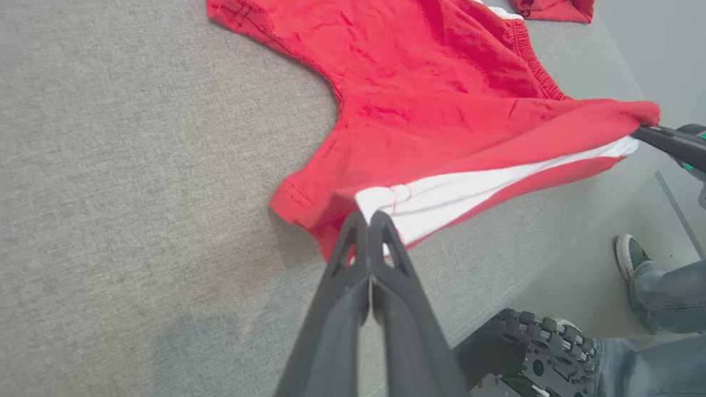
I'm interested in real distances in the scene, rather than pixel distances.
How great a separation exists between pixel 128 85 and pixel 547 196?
1.205 feet

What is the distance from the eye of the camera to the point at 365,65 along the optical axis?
0.916 ft

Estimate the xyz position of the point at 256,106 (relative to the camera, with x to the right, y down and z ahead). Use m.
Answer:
(-0.064, -0.062, 0.237)

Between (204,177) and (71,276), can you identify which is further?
(204,177)

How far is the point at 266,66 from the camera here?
24.8 centimetres

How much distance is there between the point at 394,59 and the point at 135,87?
188mm

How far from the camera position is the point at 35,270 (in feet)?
0.563

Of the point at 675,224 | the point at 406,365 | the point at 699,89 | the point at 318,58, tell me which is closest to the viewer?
the point at 406,365

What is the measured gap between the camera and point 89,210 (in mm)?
186

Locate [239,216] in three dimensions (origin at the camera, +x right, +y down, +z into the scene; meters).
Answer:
(-0.069, 0.011, 0.216)

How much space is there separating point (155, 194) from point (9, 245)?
6.7 cm

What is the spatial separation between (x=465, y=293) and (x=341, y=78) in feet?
0.640

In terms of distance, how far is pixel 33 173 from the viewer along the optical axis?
0.180 meters

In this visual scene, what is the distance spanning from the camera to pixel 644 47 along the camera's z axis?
39.03 inches

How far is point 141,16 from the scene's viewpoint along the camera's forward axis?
22.5cm

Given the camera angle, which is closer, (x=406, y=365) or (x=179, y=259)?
(x=406, y=365)

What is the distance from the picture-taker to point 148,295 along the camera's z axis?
0.189 m

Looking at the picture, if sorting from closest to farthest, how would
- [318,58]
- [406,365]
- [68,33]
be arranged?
1. [406,365]
2. [68,33]
3. [318,58]

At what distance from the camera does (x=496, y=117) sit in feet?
0.912

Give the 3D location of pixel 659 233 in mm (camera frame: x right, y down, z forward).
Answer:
(1045, 119, 1103)

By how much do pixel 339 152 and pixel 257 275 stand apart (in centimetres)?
9.5

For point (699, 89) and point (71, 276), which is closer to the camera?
point (71, 276)

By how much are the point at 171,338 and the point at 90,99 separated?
5.51 inches
